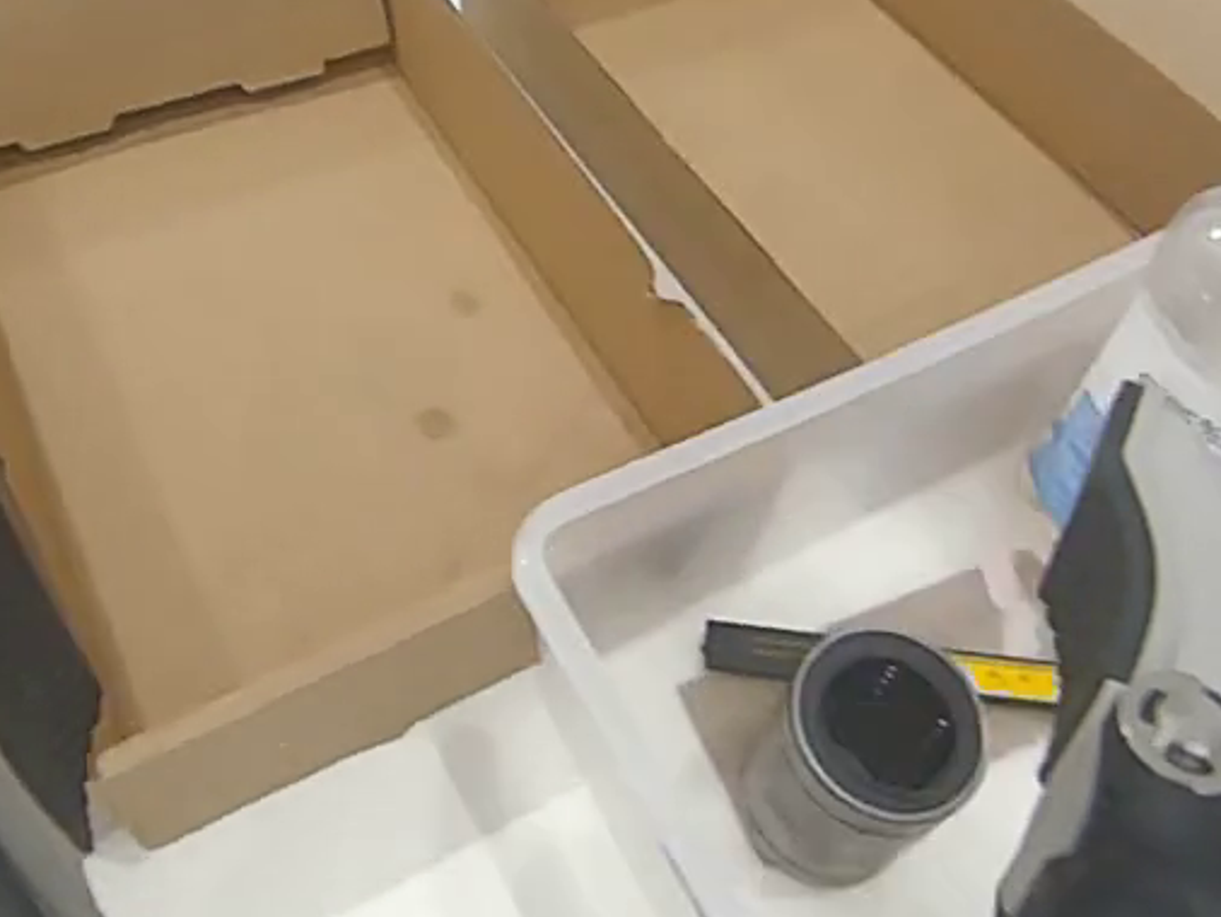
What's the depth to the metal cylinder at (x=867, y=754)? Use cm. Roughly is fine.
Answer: ~30 centimetres
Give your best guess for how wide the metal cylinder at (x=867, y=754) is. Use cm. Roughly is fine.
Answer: ~5 centimetres
